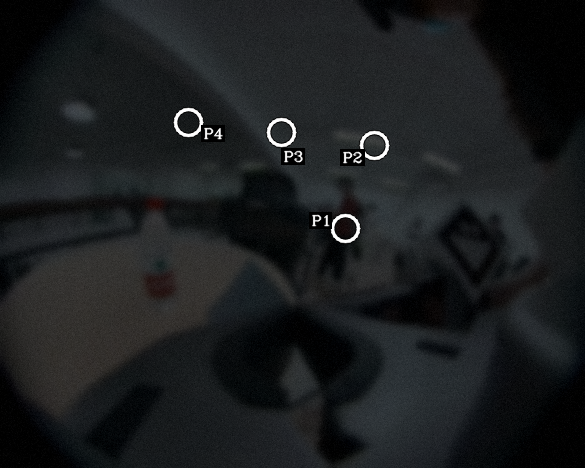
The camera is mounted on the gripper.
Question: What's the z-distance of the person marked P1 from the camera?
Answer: 6.0 feet

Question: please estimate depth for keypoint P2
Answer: 10.9 feet

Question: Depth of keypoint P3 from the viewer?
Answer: 9.0 feet

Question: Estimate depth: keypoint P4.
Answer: 8.5 feet

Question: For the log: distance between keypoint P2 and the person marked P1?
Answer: 11.2 feet

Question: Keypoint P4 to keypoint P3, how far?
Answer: 8.8 feet

